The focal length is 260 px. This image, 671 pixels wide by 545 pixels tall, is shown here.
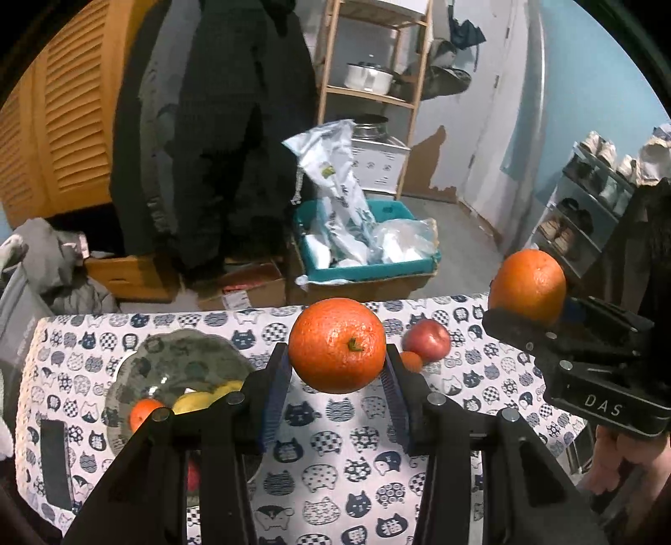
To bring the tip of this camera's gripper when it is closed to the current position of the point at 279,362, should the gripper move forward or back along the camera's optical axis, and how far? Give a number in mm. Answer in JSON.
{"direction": "back", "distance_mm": 30}

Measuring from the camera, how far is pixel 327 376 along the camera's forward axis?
0.10 m

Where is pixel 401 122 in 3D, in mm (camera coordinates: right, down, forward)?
(289, -684, 919)

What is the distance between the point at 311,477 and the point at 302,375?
0.23 metres

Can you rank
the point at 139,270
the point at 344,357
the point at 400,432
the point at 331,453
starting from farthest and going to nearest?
the point at 139,270 > the point at 331,453 > the point at 344,357 > the point at 400,432

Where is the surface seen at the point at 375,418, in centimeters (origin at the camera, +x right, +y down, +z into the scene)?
(5.8, 18.8, 31.8)

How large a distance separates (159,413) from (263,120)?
555mm

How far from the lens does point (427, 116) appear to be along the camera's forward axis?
1.32 meters

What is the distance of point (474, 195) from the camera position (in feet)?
5.50

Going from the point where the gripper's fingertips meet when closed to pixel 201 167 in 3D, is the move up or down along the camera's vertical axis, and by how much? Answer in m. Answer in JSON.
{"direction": "up", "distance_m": 0.252}

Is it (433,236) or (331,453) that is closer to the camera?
(331,453)

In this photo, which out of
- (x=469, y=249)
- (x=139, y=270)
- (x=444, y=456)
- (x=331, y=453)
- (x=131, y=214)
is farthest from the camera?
(x=469, y=249)

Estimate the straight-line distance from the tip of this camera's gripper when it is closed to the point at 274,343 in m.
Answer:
0.26

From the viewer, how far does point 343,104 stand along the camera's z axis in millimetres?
816

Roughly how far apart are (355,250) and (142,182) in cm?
52.9

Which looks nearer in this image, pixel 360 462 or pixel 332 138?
pixel 360 462

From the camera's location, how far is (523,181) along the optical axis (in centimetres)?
115.9

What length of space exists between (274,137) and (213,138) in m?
0.14

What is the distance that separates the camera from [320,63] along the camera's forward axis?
0.69 metres

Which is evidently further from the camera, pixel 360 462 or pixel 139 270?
pixel 139 270

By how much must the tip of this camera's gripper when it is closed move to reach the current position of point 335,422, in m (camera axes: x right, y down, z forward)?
(0.003, 0.147, 0.171)

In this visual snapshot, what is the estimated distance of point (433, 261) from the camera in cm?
62.6

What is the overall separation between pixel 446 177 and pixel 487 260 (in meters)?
0.73

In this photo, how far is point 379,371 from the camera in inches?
4.11

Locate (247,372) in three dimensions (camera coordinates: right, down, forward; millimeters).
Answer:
(-109, 113, 298)

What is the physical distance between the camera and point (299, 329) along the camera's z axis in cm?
10.5

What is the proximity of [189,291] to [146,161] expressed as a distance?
0.57 m
